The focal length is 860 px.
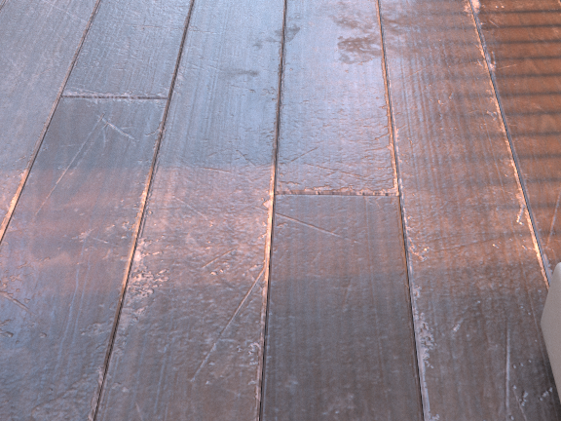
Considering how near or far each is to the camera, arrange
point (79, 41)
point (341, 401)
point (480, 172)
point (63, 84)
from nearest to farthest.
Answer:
1. point (341, 401)
2. point (480, 172)
3. point (63, 84)
4. point (79, 41)

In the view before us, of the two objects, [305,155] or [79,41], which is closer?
[305,155]

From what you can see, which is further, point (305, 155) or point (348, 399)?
point (305, 155)

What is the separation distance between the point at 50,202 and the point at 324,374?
0.85 meters

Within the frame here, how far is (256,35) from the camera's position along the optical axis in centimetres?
277

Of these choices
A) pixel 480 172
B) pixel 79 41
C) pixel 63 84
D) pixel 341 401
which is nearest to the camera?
pixel 341 401

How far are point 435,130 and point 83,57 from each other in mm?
1115

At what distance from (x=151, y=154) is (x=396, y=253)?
726mm

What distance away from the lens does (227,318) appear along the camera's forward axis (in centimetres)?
192

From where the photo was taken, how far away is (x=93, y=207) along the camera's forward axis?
218cm

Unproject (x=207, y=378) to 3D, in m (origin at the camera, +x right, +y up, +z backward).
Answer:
(-0.15, -0.34, -1.81)

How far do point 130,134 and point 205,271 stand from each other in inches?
22.2

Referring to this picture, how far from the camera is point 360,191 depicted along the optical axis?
2.22m

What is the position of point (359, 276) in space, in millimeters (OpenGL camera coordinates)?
(183, -150, -2006)

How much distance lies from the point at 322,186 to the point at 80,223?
2.00 ft

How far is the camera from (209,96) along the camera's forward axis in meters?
2.52

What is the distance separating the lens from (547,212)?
2152 mm

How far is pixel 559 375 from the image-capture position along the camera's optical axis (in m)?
1.69

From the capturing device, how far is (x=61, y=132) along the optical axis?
2.40 m

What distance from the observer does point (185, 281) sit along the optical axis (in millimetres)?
2002

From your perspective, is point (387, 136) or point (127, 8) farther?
point (127, 8)

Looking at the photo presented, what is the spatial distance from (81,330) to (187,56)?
3.54ft

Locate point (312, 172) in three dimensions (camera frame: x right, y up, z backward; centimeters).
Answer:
(8, 10, -227)
